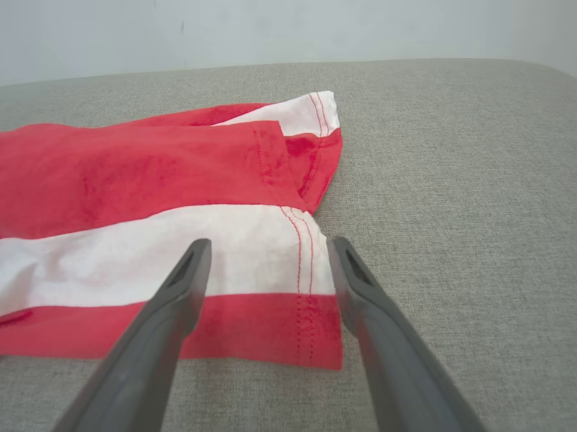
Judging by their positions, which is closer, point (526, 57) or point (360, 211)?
point (360, 211)

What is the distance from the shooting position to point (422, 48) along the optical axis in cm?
50.7

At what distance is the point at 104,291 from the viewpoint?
12.9cm

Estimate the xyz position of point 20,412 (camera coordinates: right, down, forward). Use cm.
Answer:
(-11.9, 8.7, 11.4)

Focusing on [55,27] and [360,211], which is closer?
[360,211]

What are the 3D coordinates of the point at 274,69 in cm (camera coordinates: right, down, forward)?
(-1.5, -15.7, 32.5)

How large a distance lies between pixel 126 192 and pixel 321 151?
0.390 feet

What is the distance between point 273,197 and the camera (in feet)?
0.467

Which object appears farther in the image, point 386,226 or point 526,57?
point 526,57

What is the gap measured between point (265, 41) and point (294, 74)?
237 millimetres

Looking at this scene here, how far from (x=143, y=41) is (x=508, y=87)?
521mm

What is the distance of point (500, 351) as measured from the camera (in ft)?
0.413

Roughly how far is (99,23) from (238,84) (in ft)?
1.167

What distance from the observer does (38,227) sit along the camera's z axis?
0.127 m

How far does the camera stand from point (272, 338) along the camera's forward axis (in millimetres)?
118

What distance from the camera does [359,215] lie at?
17.4 cm

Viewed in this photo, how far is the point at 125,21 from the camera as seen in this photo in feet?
1.545

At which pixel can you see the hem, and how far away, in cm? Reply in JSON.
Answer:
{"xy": [310, 264], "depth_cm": 11.9}
